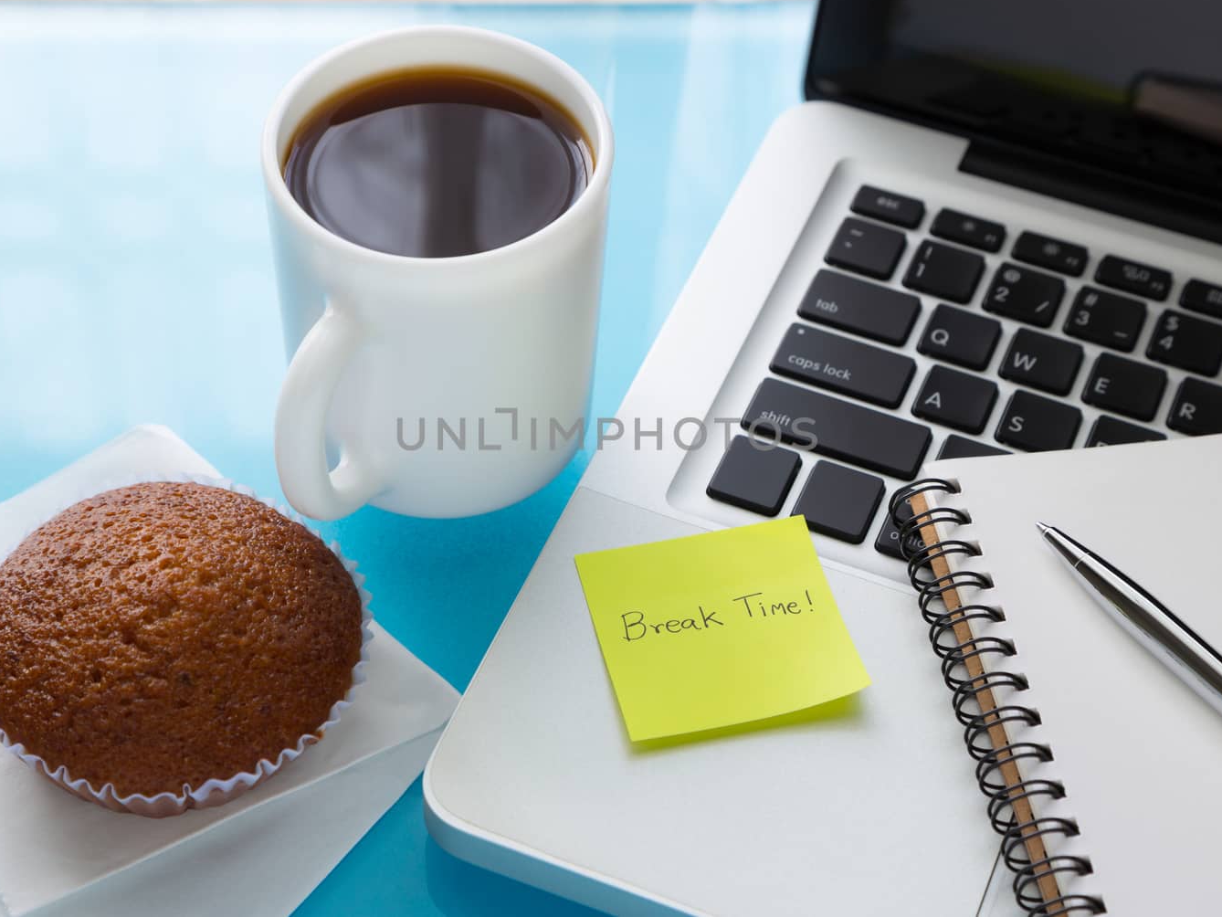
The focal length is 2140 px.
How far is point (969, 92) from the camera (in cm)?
55.3
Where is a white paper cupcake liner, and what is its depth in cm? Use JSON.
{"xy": [214, 785], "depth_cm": 44.2}
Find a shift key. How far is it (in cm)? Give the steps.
Position in the image: (837, 429)
Edges: (752, 403), (922, 454)
Apparent size = √((922 - 752)² + (454 - 403)²) = 177 px
True size ≈ 4.2 cm
Depth = focal length · true size / apparent size = 2140 · 4.2 / 177 = 50.8 cm
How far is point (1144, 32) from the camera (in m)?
0.524
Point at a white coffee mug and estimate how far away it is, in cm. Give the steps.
Position in the image: (433, 325)
Edges: (411, 514), (464, 27)
Apparent size = √((464 - 411)² + (514 - 27)²) = 490 px
True size ≈ 10.4 cm
Depth = focal length · true size / apparent size = 2140 · 10.4 / 490 = 45.4 cm
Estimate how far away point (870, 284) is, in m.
0.523
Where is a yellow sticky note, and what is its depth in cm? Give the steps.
Position in the image: (720, 628)
Edges: (594, 625), (851, 637)
Apparent size = √((851 - 594)² + (637 - 625)²) = 257 px
True size ≈ 5.7 cm
Depth = focal length · true size / apparent size = 2140 · 5.7 / 257 = 47.5 cm
